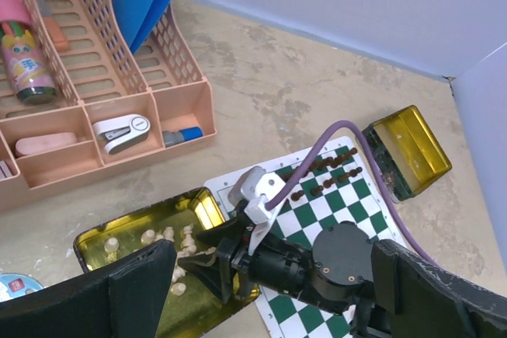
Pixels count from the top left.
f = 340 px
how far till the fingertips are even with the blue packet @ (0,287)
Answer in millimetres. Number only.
82
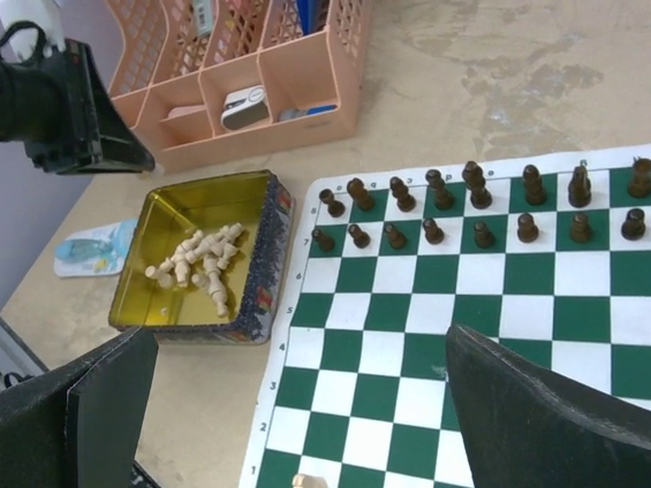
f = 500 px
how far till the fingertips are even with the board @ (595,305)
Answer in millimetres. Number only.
131
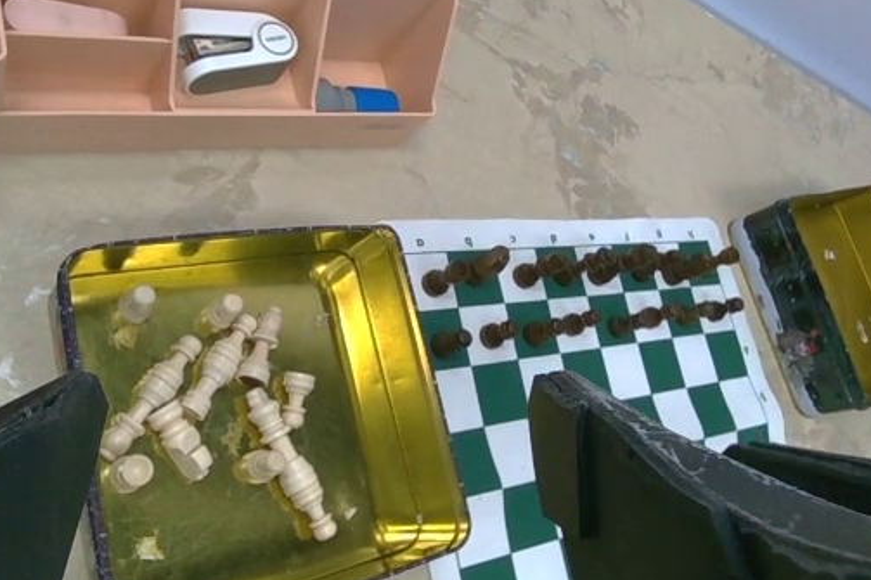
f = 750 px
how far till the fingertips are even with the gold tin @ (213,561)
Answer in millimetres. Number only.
50
